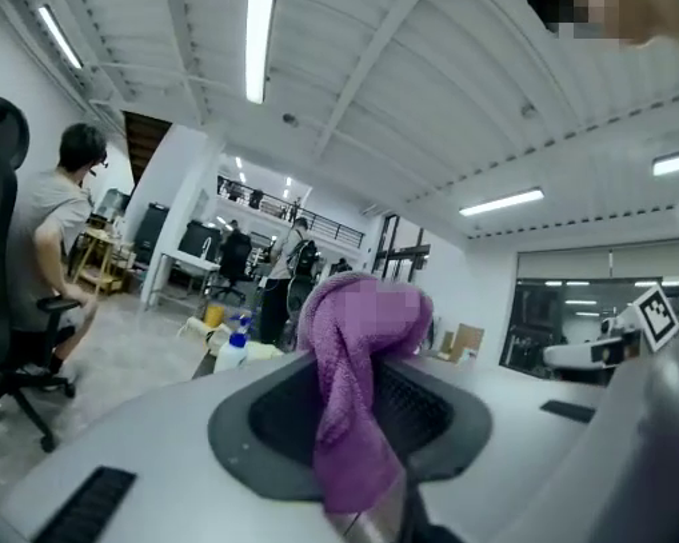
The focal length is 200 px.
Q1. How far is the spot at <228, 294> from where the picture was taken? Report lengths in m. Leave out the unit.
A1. 3.08

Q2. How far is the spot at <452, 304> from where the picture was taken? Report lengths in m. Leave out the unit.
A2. 4.13

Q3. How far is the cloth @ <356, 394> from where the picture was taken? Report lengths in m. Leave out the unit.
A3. 0.09

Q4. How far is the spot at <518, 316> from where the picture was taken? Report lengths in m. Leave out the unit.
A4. 3.01

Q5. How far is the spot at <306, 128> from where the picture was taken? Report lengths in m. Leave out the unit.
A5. 2.26

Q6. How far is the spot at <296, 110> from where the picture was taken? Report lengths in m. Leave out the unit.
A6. 1.96

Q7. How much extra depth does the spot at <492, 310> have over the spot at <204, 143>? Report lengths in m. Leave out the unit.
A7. 1.08

